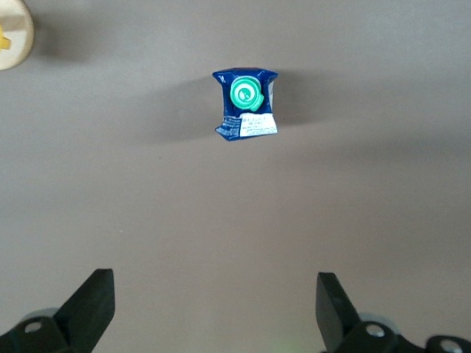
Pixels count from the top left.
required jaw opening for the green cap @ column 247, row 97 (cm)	3.1
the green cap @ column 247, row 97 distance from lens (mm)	347
